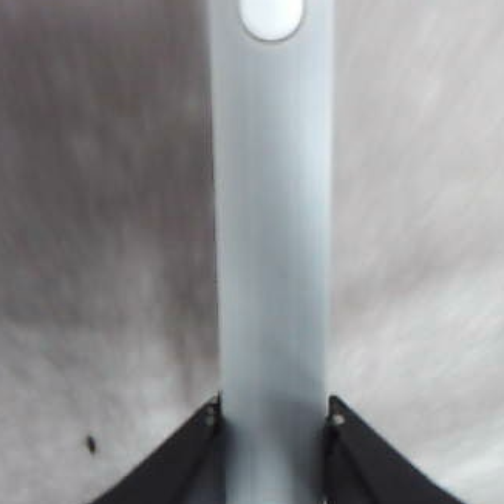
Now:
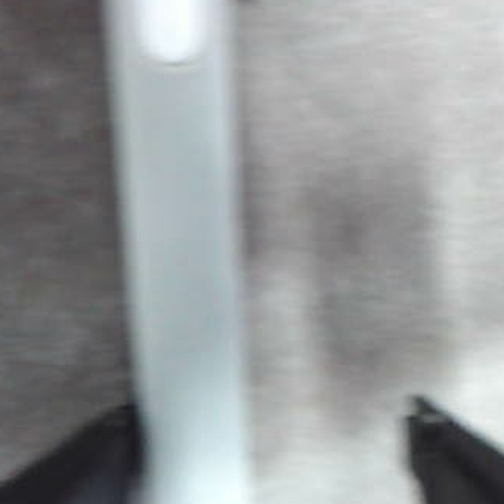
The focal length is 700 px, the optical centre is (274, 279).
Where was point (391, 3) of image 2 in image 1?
[340, 69]
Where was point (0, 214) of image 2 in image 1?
[101, 207]
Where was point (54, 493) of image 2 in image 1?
on the gripper
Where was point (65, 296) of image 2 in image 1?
[141, 257]
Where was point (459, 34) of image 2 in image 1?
[388, 85]
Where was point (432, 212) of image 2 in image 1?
[378, 200]
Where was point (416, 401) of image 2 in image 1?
on the gripper
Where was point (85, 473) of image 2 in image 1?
on the gripper
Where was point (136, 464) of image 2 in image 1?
on the gripper
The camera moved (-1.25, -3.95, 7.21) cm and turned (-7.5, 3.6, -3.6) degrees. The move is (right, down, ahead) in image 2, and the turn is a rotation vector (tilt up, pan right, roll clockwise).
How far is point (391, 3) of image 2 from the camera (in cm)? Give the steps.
Match in image 1: (340, 69)
Lens distortion: small
Corrected for the turn = (340, 69) rotated by (7.5, -3.6, 3.6) degrees = (315, -31)
Shift in x = 315 - 391 = -76 px
Pixels from centre = 315 - 274 = 41 px
Depth = (focal length * move right - pixels from centre * move ahead) / shift = (700 * (-1.25) - 41 * 7.21) / (-76) = (-875 - 295.61) / (-76) = -1170.61 / (-76) = 15.4 cm
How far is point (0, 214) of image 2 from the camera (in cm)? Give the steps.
Match in image 1: (101, 207)
Lens distortion: small
Corrected for the turn = (101, 207) rotated by (7.5, -3.6, 3.6) degrees = (57, 98)
Shift in y = 98 - 214 = -116 px
Pixels from centre = 98 - 279 = -181 px
Depth = (focal length * move down - pixels from centre * move ahead) / shift = (700 * (-3.95) - (-181) * 7.21) / (-116) = (-2765 - (-1305.01)) / (-116) = -1459.99 / (-116) = 12.6 cm
